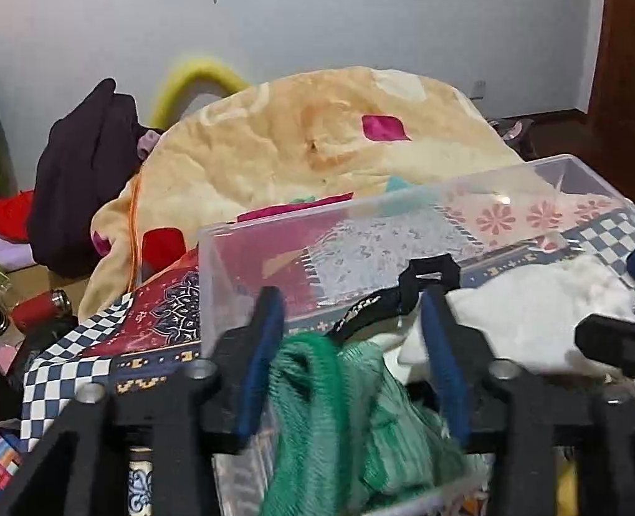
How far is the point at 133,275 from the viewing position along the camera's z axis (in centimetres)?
50.1

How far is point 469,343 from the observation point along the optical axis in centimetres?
8.8

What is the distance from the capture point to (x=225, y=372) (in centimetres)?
8.7

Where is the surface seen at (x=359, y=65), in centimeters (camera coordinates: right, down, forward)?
(16.5, -78.7, 142.3)

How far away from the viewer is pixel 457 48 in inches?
57.68

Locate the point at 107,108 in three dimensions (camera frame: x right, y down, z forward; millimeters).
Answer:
(-482, -312, 721)

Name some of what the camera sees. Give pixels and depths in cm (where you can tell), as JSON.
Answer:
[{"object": "folded yellow blanket", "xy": [329, 134], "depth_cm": 66.1}, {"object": "white pouch", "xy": [534, 303], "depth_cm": 15.0}, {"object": "clear plastic bin", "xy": [354, 228]}, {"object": "black strap", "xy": [416, 284]}, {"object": "green knit cloth", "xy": [348, 427]}, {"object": "dark garment", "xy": [86, 166], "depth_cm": 62.9}]

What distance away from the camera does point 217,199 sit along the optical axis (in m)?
0.607

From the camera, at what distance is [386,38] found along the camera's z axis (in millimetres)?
1369

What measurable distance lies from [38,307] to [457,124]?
904 millimetres

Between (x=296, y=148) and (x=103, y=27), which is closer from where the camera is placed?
(x=296, y=148)

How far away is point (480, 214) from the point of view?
0.795 feet

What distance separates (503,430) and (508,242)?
0.236 m

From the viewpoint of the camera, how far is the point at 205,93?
1.328 m

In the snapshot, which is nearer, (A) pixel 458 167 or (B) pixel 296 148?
(A) pixel 458 167

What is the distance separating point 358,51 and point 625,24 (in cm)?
153.6

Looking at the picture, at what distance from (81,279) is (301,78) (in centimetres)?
62.0

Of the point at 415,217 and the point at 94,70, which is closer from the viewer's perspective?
the point at 415,217
